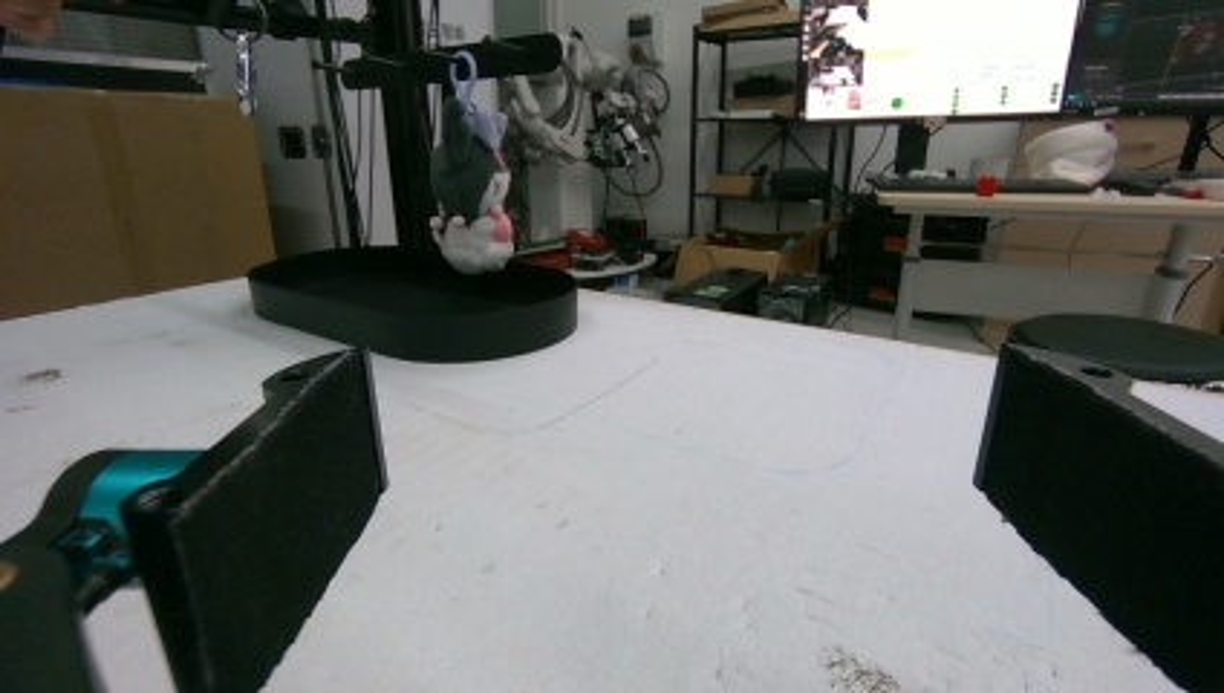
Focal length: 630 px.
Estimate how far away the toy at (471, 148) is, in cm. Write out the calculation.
Real size ≈ 15.5 cm
Endpoints: (471, 59), (471, 272)
Size in pixels = 272 − 59 = 213 px
Distance from the camera = focal length × real size ÷ size in pixels = 630 × 15.5 ÷ 213 = 45.8 cm
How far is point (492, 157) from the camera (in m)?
0.46
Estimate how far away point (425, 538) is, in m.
0.22
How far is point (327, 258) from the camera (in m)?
0.58
